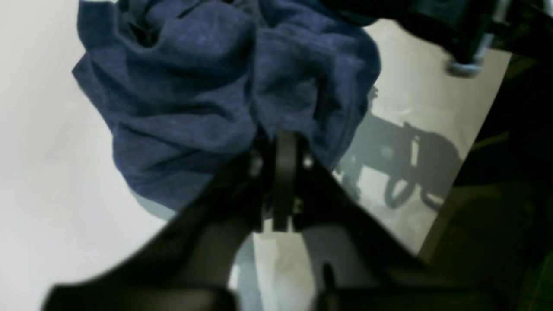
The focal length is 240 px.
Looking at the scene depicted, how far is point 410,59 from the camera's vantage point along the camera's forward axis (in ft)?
1.080

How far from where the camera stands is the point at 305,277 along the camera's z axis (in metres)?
0.231

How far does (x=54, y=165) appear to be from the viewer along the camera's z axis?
7.13 inches

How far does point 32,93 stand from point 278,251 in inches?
9.64

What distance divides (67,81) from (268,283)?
247 mm

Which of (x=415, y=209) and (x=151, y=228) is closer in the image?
(x=151, y=228)

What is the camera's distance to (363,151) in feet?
0.911

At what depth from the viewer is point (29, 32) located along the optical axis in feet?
0.615

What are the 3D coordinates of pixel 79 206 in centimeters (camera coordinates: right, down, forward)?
(-15.8, 3.8, 18.2)

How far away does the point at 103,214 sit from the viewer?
186 mm

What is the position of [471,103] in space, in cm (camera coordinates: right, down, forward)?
(29.1, -8.4, 35.6)

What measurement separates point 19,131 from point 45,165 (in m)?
0.032

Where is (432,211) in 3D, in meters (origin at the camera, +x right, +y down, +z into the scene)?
(0.192, 0.067, 0.297)

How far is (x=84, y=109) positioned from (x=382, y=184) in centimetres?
30.6

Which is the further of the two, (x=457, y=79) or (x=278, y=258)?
(x=457, y=79)

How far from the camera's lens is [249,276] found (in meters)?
0.214

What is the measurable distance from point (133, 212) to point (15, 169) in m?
0.088

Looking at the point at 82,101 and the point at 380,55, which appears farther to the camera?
the point at 380,55

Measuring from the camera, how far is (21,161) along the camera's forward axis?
0.573 feet

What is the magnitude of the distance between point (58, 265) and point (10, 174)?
0.253ft

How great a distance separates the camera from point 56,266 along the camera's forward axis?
0.172m
